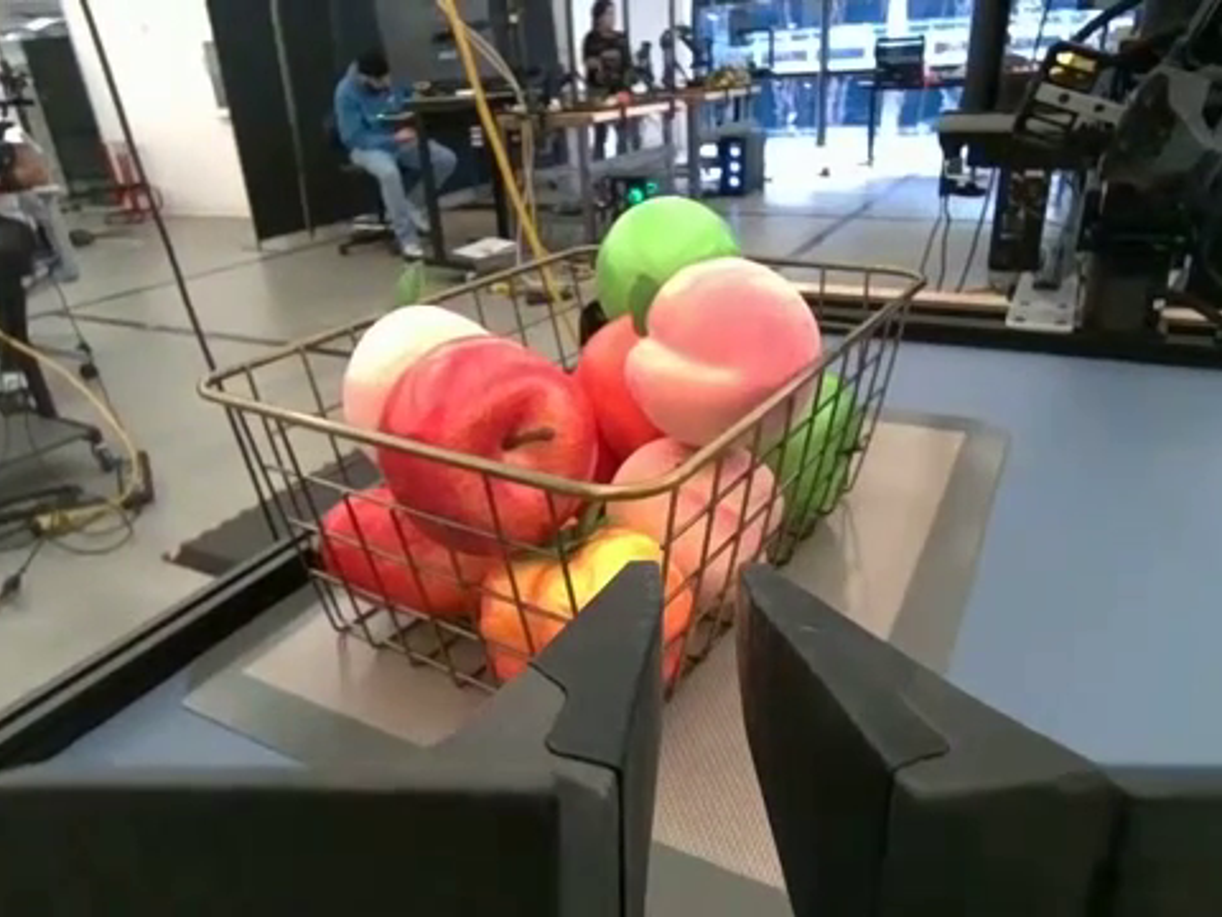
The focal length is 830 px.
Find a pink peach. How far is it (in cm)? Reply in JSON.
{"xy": [734, 334], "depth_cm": 31.1}
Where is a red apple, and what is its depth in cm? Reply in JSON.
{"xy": [627, 429], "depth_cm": 36.6}
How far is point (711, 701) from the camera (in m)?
0.325
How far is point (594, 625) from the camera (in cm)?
8.5
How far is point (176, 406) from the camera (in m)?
2.976
